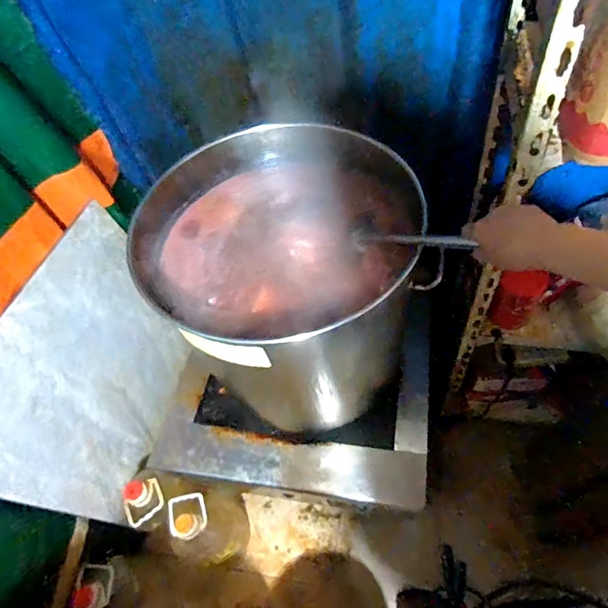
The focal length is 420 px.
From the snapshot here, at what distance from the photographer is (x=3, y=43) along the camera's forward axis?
0.850m

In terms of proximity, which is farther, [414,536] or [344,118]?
[414,536]

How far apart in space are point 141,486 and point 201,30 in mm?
1086

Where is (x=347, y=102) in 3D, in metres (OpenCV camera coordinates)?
(0.096, -0.431, 0.857)

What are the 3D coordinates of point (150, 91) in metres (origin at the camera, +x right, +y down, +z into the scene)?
(-0.363, -0.515, 1.012)

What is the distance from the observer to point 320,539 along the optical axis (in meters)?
1.318

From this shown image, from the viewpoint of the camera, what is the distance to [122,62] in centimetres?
96.4

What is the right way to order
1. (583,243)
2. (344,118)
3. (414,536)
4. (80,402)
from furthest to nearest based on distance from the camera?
1. (414,536)
2. (80,402)
3. (344,118)
4. (583,243)

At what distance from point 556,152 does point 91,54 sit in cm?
99.3

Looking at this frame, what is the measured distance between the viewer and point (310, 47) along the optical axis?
803 millimetres

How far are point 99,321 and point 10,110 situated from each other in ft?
1.640

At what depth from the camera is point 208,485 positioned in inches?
51.49

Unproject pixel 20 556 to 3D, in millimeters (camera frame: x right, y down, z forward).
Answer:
(-592, 530, 993)

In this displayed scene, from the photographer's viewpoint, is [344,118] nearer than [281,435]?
Yes

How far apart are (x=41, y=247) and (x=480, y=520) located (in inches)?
52.52

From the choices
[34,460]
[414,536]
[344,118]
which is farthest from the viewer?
[414,536]

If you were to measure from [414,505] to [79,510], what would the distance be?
2.678 ft

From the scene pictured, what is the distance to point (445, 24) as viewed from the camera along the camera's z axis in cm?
71.1

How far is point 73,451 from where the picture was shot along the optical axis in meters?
1.085

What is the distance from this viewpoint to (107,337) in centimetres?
114.6

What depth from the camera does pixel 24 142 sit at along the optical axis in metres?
0.919

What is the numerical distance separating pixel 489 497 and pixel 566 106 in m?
1.113
